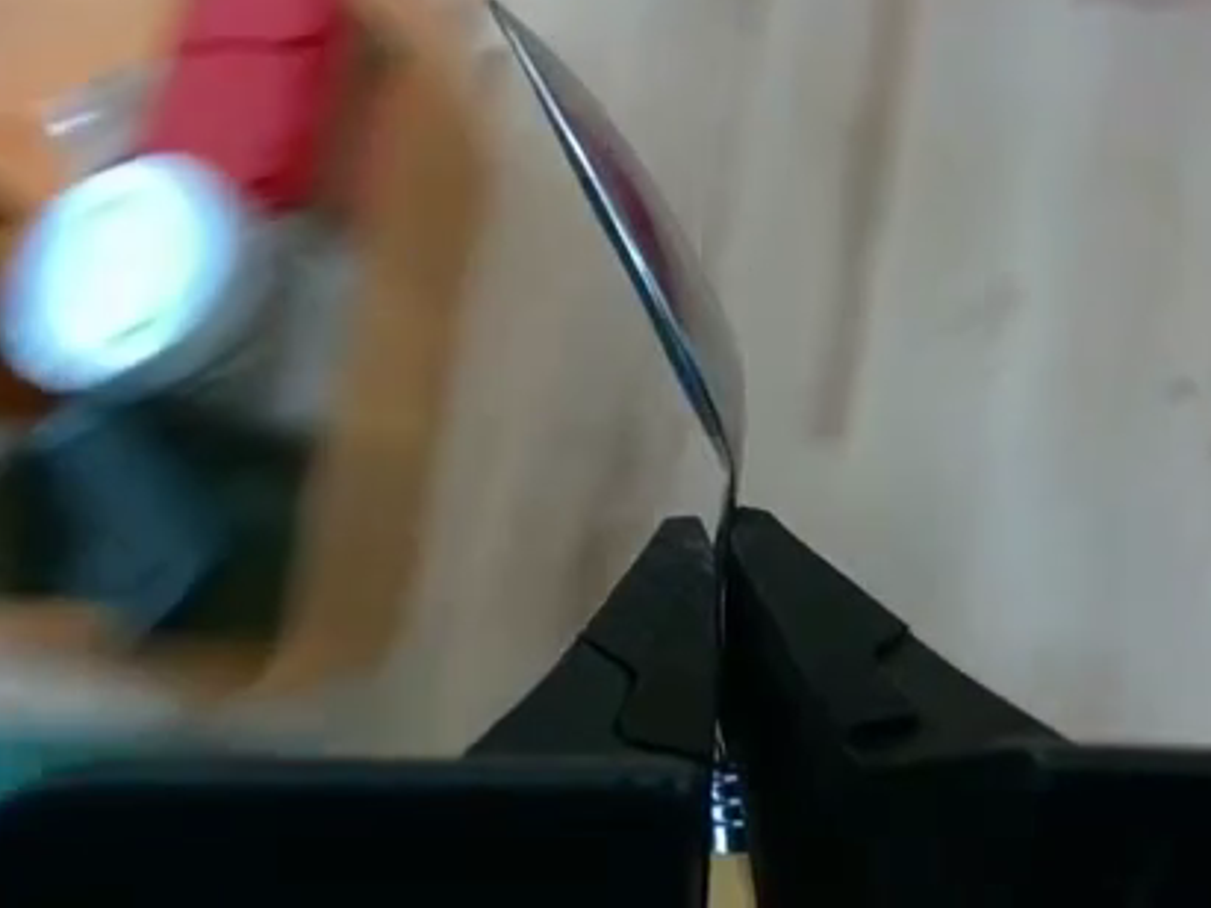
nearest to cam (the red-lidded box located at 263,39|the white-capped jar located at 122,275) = the white-capped jar
